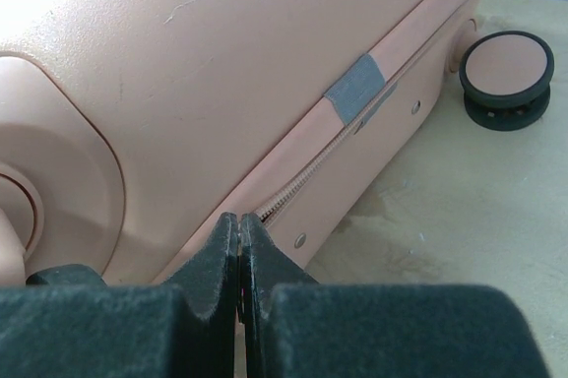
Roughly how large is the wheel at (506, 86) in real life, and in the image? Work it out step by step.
Actual size ~ 6.8 cm
Opposite edges: (506, 31), (506, 130)
Size in pixels = 130 - 31 = 99 px
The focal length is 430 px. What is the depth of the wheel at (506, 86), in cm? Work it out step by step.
Distance from the camera = focal length * actual size / size in pixels = 430 * 6.8 / 99 = 29.5 cm
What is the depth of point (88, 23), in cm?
12.8
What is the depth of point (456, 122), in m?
0.323
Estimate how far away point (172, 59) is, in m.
0.138
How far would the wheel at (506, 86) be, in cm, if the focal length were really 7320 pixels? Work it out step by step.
Distance from the camera = focal length * actual size / size in pixels = 7320 * 6.8 / 99 = 502.8 cm
